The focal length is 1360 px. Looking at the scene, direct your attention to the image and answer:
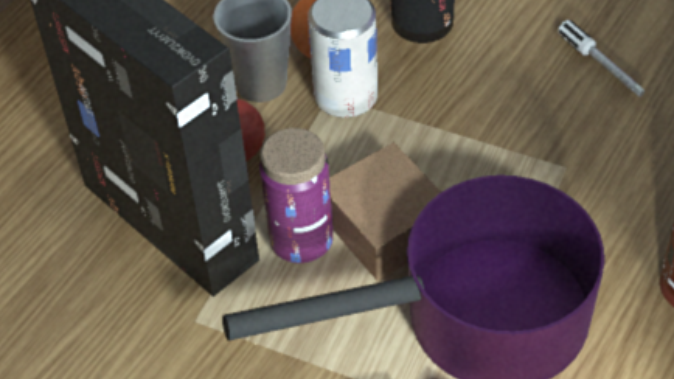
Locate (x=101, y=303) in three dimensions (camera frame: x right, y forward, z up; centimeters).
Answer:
(-21.8, 127.0, -10.6)

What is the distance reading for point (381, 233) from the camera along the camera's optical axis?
1242 millimetres

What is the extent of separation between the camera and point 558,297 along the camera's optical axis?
124.8cm

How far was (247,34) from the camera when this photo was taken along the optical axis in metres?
1.42

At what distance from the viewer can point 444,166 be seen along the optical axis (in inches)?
53.37

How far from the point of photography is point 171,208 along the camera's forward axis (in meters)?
1.21

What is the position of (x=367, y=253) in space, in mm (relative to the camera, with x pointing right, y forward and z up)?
(28, 1259, -60)

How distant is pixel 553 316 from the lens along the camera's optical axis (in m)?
1.24

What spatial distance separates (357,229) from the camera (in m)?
1.25

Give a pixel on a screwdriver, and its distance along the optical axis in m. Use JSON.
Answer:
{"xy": [587, 47], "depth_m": 1.431}

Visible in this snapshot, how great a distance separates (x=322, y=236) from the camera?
126.4 centimetres

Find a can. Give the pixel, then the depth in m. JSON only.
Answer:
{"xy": [343, 53], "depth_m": 1.323}
